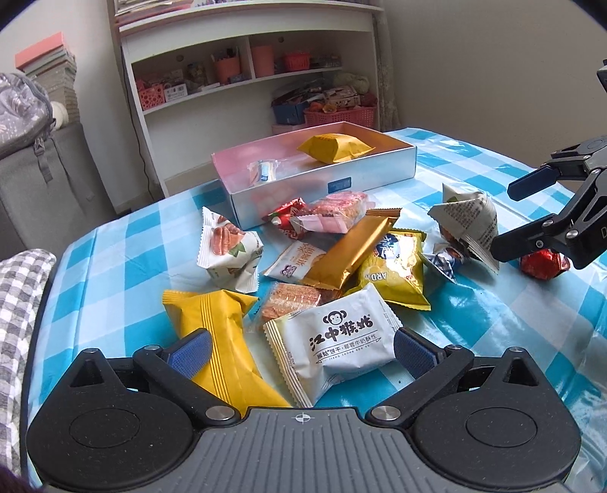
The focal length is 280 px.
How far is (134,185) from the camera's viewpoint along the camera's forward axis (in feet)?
3.453

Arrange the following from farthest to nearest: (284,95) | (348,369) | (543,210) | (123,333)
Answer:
(284,95), (543,210), (123,333), (348,369)

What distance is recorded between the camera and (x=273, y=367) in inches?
6.84

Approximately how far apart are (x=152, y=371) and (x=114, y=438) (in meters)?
0.034

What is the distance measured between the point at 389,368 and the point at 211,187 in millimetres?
374

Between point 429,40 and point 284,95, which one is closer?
point 429,40

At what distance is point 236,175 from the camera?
434 mm

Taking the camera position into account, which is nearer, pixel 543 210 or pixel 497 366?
pixel 497 366

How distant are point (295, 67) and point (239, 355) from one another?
1.296 meters

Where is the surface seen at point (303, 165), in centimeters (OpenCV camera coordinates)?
(-0.1, -15.2, 42.7)

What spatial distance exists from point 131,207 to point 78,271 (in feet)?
3.113

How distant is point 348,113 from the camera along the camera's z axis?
1.054 metres

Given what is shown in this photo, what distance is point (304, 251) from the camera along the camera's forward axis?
0.251 m

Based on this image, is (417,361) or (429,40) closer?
(417,361)

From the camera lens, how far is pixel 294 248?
10.20 inches

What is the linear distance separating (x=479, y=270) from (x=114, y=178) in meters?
1.282

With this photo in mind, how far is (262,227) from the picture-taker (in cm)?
31.2

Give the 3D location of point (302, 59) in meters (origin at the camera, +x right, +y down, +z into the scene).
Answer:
(-0.009, -0.912, 1.035)

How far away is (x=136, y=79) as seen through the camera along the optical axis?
740 millimetres

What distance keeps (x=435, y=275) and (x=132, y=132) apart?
4.004 ft

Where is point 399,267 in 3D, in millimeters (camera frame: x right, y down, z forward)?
(72, 4, 208)

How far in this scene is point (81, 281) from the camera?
0.895 feet

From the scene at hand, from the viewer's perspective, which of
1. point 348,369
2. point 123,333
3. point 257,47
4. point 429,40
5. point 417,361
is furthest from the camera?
point 257,47
